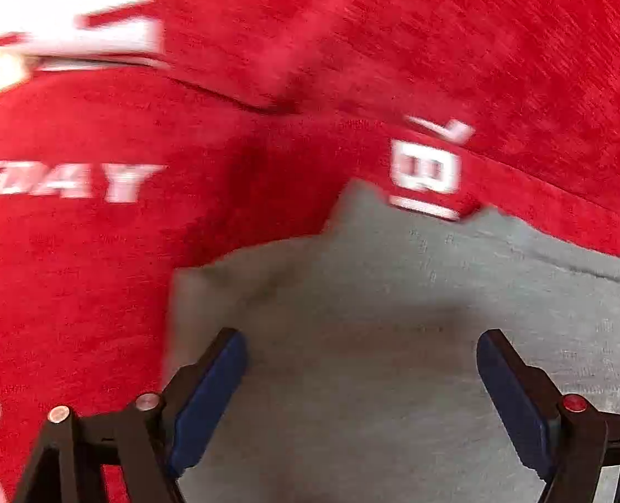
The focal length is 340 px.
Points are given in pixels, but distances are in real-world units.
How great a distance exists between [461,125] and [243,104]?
0.458 feet

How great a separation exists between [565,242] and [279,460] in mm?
184

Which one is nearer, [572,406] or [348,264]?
[572,406]

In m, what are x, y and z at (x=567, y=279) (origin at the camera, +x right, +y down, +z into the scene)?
(0.135, 0.017, 0.144)

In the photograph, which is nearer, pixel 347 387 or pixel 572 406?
pixel 572 406

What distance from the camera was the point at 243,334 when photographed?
0.128 metres

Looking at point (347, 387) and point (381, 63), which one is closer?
point (347, 387)

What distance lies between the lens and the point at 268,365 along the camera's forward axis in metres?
0.125

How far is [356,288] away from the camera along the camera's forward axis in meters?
0.137

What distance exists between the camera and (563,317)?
134mm

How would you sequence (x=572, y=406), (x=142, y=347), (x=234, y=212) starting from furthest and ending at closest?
(x=234, y=212), (x=142, y=347), (x=572, y=406)

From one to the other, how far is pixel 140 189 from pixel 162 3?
0.349ft

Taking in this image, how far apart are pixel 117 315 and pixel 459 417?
0.518ft

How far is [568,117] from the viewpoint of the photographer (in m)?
0.133

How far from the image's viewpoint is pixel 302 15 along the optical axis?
13.9 cm

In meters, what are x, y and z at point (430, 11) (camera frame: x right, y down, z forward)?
(0.050, -0.107, 0.118)

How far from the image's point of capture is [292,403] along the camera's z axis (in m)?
0.120

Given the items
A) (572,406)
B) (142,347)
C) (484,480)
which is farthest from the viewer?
(142,347)

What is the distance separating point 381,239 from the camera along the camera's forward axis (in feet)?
0.481

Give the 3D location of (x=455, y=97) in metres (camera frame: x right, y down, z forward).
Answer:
(0.076, -0.083, 0.158)

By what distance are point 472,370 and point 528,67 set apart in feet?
0.470

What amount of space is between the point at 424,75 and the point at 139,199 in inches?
6.47

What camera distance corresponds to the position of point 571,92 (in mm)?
120
